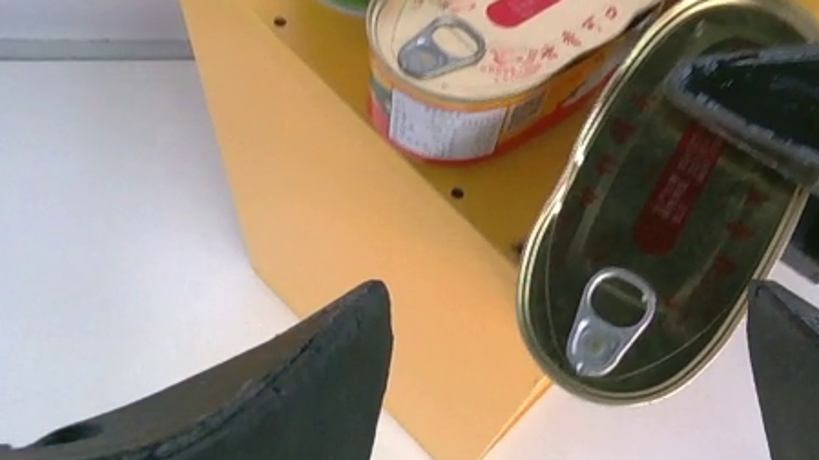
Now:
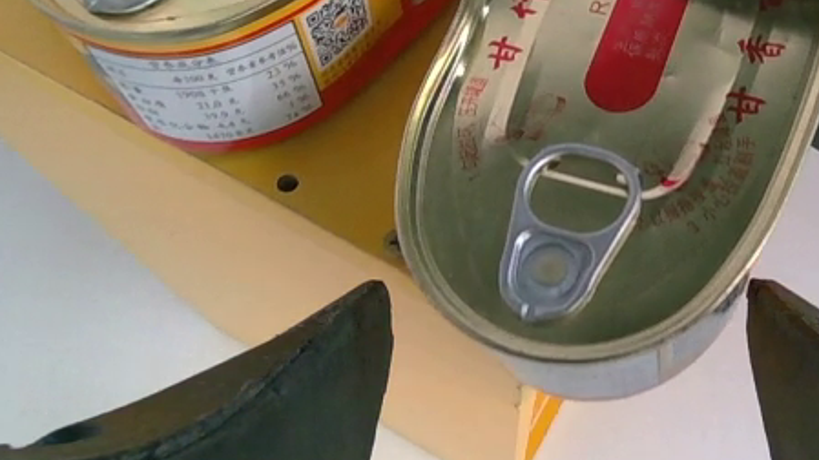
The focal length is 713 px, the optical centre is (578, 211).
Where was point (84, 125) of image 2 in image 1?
[322, 112]
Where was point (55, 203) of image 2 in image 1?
[150, 129]
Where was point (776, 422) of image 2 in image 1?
on the gripper
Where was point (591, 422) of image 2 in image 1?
[540, 441]
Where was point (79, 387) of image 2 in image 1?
[129, 287]
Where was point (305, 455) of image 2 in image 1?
on the gripper
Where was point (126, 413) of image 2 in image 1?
on the gripper
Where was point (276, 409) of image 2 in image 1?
on the gripper
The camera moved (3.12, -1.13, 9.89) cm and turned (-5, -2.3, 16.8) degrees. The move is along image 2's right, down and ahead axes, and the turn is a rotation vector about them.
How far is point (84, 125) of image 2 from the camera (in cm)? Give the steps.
Same point in image 1: (322, 112)
Lens distortion: small
Without the rotation = (322, 112) rotated by (5, 2.3, -16.8) degrees = (324, 125)
Shift in x = 324 - 84 = 240 px
Pixels from centre = 324 - 578 = -254 px
Depth = (focal length · move right - pixels from centre · move ahead) / shift = (713 · 3.12 - (-254) · 9.89) / 240 = (2224.56 - (-2512.06)) / 240 = 4736.62 / 240 = 19.7 cm
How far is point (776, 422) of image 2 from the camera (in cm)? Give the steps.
Same point in image 1: it moves with the camera, so can't triangulate
Estimated depth ≈ 12.7 cm
